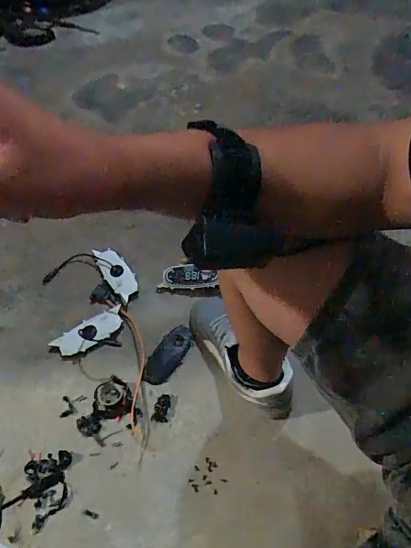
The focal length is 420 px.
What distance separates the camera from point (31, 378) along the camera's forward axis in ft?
2.686

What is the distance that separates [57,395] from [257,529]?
1.407ft

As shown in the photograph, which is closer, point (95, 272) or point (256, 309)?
point (256, 309)

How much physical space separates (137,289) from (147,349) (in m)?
0.131

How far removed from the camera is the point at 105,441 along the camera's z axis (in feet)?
2.492

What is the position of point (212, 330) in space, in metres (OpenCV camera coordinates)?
(0.013, 0.107, 0.799)

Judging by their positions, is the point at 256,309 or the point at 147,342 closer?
the point at 256,309

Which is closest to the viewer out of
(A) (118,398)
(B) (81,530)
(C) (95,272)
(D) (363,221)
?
(D) (363,221)

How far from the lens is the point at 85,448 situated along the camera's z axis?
0.752 metres

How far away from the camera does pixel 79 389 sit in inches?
31.81

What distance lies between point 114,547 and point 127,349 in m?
0.332

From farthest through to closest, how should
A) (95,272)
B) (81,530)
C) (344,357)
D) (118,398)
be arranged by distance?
(95,272), (118,398), (81,530), (344,357)

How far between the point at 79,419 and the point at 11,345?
22.5 centimetres

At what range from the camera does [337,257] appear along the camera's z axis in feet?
1.184

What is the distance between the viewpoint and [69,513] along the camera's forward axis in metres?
0.701

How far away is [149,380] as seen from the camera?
81.6 cm

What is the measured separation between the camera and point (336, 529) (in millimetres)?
675

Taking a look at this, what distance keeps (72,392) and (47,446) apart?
0.333 feet

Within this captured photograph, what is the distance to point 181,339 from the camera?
2.785ft

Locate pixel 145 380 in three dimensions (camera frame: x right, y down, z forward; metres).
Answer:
(-0.115, 0.206, 0.815)

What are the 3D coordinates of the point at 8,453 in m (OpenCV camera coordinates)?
(-0.343, 0.314, 0.745)

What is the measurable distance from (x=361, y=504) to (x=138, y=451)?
15.31 inches

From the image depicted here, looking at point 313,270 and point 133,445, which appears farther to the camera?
point 133,445
